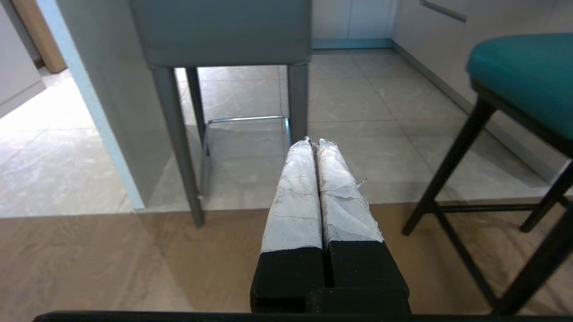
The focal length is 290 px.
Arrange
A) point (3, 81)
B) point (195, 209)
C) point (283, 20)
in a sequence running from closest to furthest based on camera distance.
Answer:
1. point (283, 20)
2. point (195, 209)
3. point (3, 81)

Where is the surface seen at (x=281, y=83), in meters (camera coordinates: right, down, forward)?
(-0.044, -0.568, 2.012)

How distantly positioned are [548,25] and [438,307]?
1108 mm

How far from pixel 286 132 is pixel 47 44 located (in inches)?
78.60

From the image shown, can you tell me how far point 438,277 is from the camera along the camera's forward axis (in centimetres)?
86.4

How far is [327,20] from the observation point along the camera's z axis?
246.0 centimetres

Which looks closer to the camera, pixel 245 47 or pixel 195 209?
pixel 245 47

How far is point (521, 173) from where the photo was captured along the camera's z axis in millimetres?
1225

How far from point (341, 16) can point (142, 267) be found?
238.6 cm

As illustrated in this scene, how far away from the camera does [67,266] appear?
895 mm

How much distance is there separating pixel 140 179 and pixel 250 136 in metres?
0.583

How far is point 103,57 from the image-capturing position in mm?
846

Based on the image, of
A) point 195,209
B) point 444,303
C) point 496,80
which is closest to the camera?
point 496,80

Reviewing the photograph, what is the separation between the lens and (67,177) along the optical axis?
48.31 inches

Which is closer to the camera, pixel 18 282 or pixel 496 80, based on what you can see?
pixel 496 80

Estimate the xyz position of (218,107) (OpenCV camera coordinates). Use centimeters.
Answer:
(-41.6, -34.7, 174.0)

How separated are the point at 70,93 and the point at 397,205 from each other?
2.132 metres

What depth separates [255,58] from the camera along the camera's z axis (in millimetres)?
691

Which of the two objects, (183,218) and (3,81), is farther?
(3,81)

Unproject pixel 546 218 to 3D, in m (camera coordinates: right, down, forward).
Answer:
(0.927, 0.190, 1.029)

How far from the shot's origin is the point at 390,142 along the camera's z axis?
1420 mm

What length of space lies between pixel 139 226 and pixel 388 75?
6.130ft

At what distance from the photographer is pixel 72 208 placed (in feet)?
3.564
